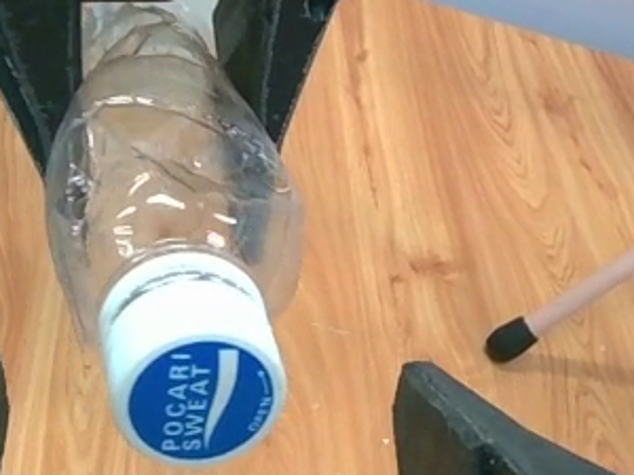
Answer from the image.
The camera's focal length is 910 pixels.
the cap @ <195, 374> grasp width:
2.8 cm
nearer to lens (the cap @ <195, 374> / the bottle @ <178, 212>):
the cap
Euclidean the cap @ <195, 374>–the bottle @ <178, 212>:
4.3 cm
